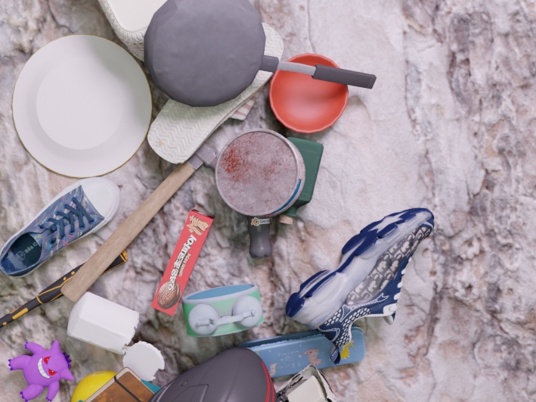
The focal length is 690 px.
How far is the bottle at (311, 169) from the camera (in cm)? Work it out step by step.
Opposite edges: (292, 136), (284, 222)
Actual size across the line of sight ≈ 13.5 cm
Apparent size = √((292 - 284)² + (222 - 136)²) = 86 px
Distance = focal length × actual size / apparent size = 690 × 13.5 / 86 = 108.3 cm
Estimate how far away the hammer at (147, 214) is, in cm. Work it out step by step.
Opposite edges: (64, 295), (213, 148)
Actual size across the line of sight ≈ 33.3 cm
Apparent size = √((213 - 64)² + (295 - 148)²) = 209 px
Distance = focal length × actual size / apparent size = 690 × 33.3 / 209 = 109.9 cm
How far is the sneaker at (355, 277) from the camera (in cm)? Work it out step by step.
Opposite edges: (307, 326), (431, 211)
Actual size across the line of sight ≈ 26.1 cm
Apparent size = √((431 - 307)² + (326 - 211)²) = 169 px
Distance = focal length × actual size / apparent size = 690 × 26.1 / 169 = 106.6 cm
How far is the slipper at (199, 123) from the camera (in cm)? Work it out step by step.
Opposite edges: (154, 152), (277, 34)
Actual size across the line of sight ≈ 26.8 cm
Apparent size = √((277 - 154)² + (152 - 34)²) = 170 px
Distance = focal length × actual size / apparent size = 690 × 26.8 / 170 = 108.8 cm
